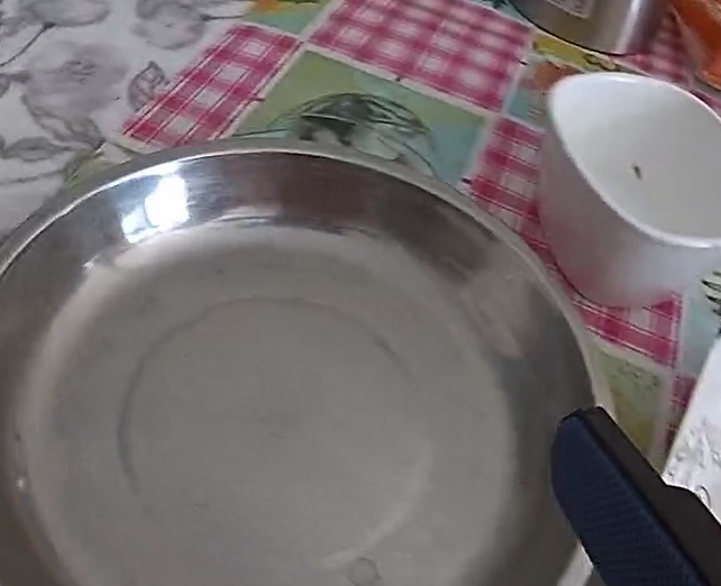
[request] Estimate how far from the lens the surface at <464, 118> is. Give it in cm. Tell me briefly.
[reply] Roughly 37.6 centimetres from the viewpoint.
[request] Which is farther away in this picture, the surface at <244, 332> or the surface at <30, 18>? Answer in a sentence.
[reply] The more distant is the surface at <30, 18>.
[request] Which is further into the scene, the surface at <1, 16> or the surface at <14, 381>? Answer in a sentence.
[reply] The surface at <1, 16> is deeper.
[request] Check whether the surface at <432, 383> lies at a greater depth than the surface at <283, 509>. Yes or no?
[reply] Yes.
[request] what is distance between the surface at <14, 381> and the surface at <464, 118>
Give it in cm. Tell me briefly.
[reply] Best guess: 27.0 centimetres.
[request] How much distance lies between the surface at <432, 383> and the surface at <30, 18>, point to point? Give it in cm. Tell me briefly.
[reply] Straight line: 33.9 centimetres.
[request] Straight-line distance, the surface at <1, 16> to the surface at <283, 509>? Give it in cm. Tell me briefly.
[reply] About 36.1 centimetres, straight-line.
